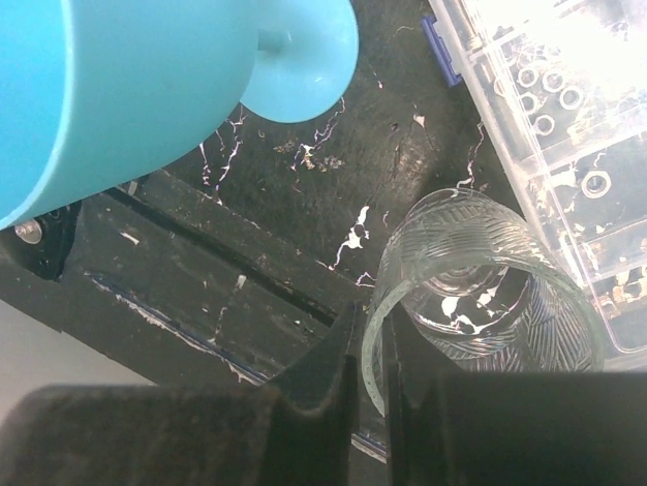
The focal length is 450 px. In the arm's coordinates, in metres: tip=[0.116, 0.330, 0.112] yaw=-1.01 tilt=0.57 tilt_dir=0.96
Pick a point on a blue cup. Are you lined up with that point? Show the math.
Blue cup: at (91, 85)
Going straight down, the gripper lands at: (418, 227)
Offset right in the picture ≈ -0.027 m
Offset up in the picture ≈ 0.070 m
Picture right, in the arm's axes = (cos(yaw), sin(yaw)) = (cos(-1.01), sin(-1.01)) = (0.532, -0.847)
Picture up, in the arm's axes = (-sin(yaw), cos(yaw)) = (0.847, 0.532)
Move = offset right × picture right + offset up × picture up = -0.027 × (0.532, -0.847) + 0.070 × (0.847, 0.532) = (0.045, 0.060) m
Goal = tip + move = (0.116, 0.330) + (0.045, 0.060) = (0.161, 0.390) m
Length of the move = √(0.045² + 0.060²) = 0.075 m
Lined up (within 0.02 m)? 0.075 ≥ 0.02, so no
